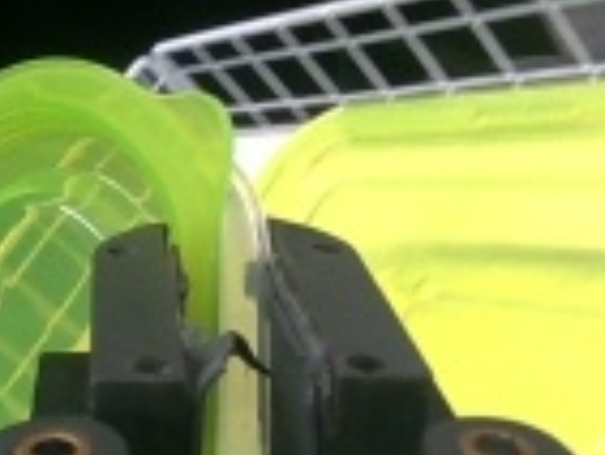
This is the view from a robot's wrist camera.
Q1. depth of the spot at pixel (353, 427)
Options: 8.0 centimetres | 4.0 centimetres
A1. 8.0 centimetres

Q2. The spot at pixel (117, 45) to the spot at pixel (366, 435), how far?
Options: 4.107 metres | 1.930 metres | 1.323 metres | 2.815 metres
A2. 1.323 metres

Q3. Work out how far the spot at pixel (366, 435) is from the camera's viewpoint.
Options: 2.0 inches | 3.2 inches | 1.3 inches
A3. 3.2 inches

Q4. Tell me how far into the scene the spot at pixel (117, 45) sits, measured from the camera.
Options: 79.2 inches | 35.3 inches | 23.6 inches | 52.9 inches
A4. 52.9 inches

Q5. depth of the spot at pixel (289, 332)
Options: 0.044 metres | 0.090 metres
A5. 0.090 metres

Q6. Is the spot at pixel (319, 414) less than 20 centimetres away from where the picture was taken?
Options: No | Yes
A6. Yes

